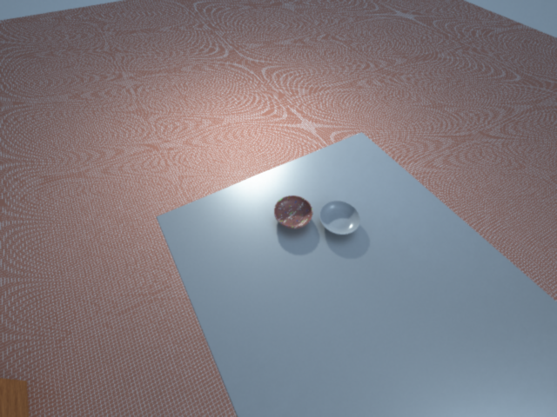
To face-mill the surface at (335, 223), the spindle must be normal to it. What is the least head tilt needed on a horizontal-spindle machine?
89°
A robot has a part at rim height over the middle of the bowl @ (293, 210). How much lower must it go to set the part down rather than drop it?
3.0 cm
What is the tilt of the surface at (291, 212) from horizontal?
0°
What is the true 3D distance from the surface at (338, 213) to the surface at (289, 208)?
17.0 cm
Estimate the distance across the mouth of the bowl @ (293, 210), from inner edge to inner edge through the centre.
12.4 cm
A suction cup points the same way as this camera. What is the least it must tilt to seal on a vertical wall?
54°
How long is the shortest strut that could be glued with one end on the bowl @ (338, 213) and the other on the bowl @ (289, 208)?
2.2 cm
